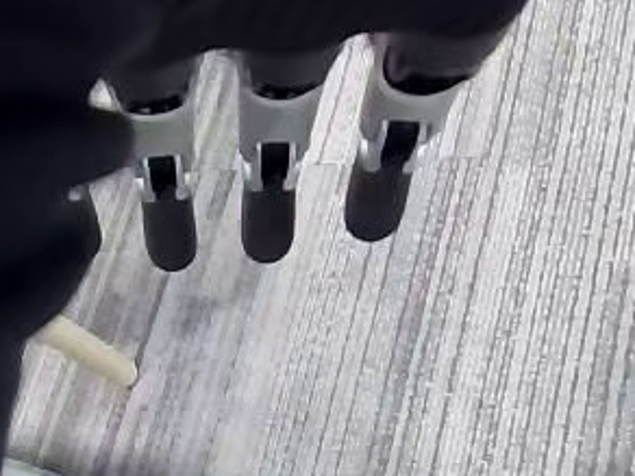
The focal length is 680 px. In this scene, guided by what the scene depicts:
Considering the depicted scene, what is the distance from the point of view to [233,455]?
497 mm

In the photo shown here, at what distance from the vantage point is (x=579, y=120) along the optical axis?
0.557 m

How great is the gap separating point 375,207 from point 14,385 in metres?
0.131

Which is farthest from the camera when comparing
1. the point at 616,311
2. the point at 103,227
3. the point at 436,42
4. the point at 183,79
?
the point at 103,227

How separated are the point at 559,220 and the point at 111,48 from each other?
49.2 centimetres

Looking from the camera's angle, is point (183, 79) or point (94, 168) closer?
point (94, 168)

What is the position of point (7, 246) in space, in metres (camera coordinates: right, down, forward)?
(-0.026, 0.000, 0.055)

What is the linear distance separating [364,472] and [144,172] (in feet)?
1.163

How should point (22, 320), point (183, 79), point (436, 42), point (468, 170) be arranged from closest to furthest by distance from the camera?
point (22, 320) < point (436, 42) < point (183, 79) < point (468, 170)

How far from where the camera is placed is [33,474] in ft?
1.211

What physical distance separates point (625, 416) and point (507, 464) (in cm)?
6.8

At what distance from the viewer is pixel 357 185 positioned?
180 millimetres

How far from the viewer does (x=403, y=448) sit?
0.465 meters

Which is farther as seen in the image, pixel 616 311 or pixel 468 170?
pixel 468 170

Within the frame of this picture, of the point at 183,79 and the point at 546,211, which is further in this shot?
the point at 546,211

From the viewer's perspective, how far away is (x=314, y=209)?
59.2 cm

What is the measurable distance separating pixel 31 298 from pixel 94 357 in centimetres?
49.6

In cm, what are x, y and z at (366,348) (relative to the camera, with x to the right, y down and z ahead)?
(3.5, 8.0, 51.1)

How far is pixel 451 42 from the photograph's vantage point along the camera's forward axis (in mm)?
112

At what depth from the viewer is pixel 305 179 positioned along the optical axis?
0.611 metres

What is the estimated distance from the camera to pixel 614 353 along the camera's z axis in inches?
18.27

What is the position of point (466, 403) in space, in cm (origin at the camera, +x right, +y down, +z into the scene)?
(9.5, 10.8, 46.9)

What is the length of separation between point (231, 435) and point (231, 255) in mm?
163
